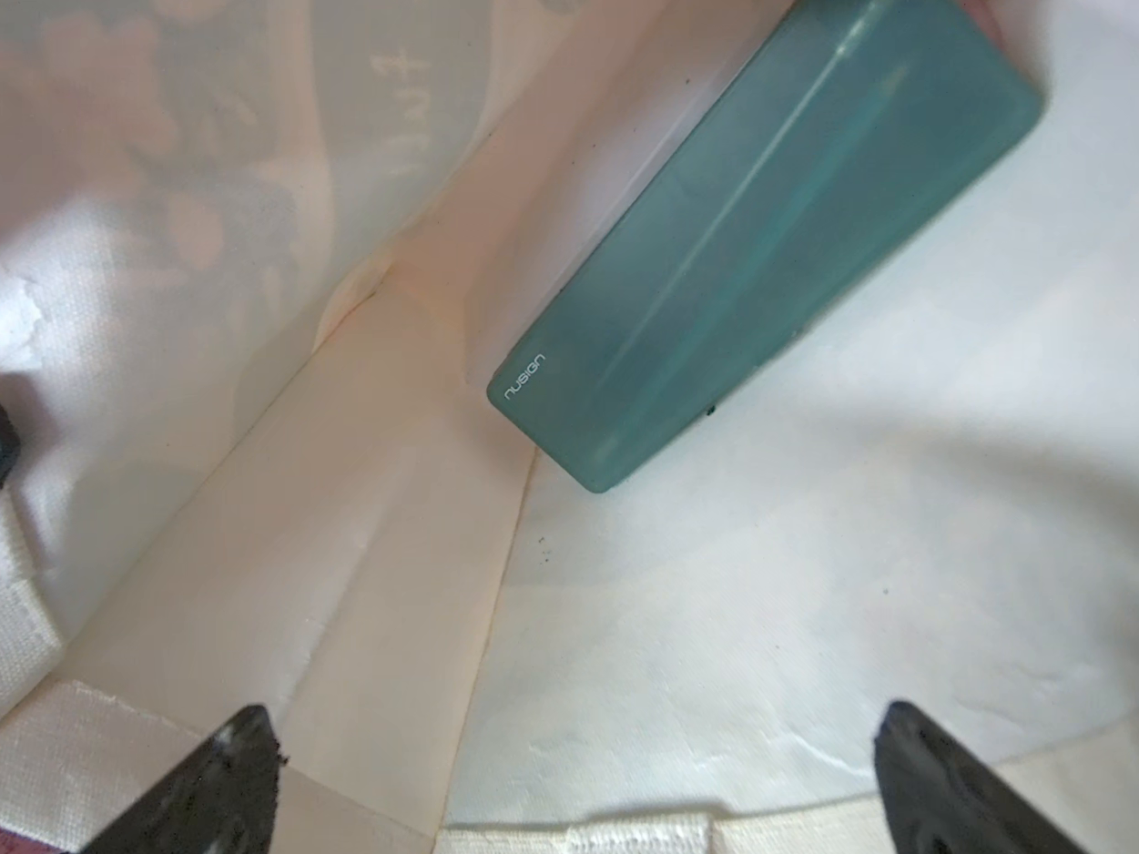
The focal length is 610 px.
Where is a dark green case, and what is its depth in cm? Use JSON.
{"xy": [877, 104], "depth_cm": 17.8}
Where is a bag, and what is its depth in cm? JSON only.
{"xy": [190, 149], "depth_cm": 14.9}
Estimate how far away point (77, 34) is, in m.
0.13
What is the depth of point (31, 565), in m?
0.14
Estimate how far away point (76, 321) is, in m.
0.14
